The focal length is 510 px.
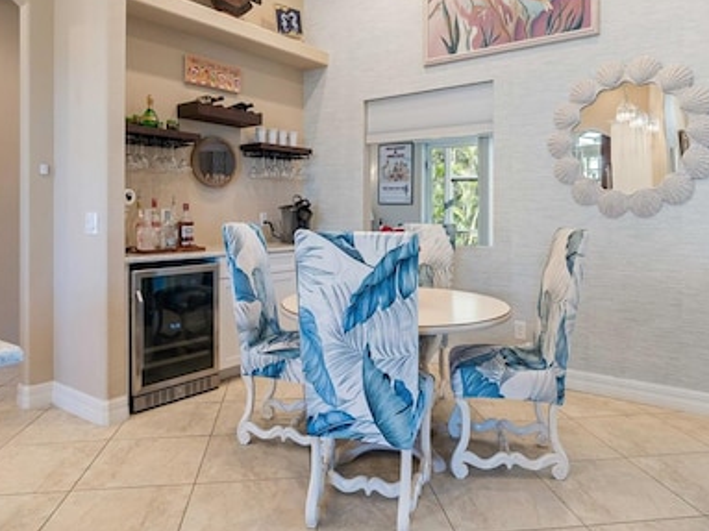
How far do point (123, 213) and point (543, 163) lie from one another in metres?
2.72

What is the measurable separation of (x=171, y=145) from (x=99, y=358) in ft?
5.15

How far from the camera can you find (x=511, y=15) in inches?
138

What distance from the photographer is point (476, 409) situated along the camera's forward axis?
3174mm

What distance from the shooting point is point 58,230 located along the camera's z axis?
3129mm

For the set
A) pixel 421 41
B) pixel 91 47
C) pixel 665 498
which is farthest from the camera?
pixel 421 41

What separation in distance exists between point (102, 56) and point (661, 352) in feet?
12.2

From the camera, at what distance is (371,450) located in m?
2.60

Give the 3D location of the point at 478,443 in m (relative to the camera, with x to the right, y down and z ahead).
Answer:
(0.64, 0.90, 2.70)

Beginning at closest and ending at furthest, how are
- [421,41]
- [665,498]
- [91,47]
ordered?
[665,498] < [91,47] < [421,41]

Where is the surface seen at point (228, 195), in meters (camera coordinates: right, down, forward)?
(-1.04, -0.59, 4.16)

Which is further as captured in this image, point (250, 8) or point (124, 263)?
point (250, 8)

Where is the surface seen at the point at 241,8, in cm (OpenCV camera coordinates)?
(-89, -202, 383)

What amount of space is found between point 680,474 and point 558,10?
2856 mm

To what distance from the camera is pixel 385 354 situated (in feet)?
6.02

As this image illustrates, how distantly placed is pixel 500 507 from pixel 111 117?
2.71m

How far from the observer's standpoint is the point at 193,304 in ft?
11.0

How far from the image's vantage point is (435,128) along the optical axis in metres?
4.02

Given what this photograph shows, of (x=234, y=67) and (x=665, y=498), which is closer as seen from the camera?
(x=665, y=498)

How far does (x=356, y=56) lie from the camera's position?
4310 millimetres

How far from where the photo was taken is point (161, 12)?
129 inches

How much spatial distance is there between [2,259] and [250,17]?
2.91 metres

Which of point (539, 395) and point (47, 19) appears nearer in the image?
point (539, 395)
